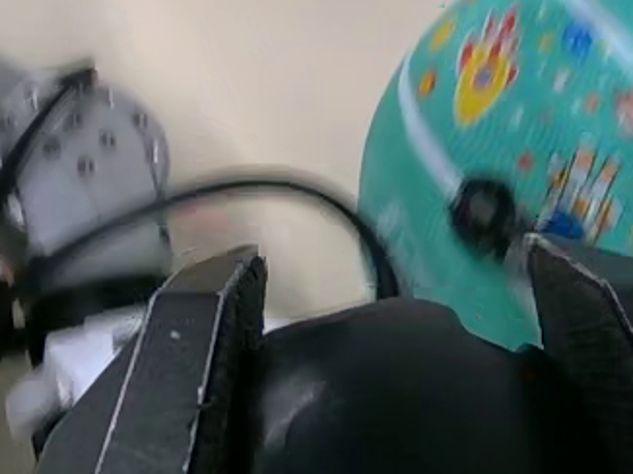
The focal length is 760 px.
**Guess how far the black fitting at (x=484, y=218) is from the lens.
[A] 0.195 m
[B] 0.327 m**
A

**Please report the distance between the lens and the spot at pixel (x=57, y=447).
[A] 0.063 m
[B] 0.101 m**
A

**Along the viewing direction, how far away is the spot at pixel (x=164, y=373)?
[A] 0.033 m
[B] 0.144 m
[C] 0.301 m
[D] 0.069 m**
D

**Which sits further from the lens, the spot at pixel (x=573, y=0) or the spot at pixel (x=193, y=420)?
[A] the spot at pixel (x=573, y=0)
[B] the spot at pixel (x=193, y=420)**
A

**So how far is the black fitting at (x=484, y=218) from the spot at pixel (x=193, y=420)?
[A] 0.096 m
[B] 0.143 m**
B

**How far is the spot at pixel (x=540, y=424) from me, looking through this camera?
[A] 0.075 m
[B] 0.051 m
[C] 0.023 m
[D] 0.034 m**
A

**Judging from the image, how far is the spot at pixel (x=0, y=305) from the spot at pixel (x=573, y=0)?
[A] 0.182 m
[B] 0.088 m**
A

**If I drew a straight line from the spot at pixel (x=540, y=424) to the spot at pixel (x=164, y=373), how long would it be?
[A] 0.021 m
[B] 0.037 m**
B

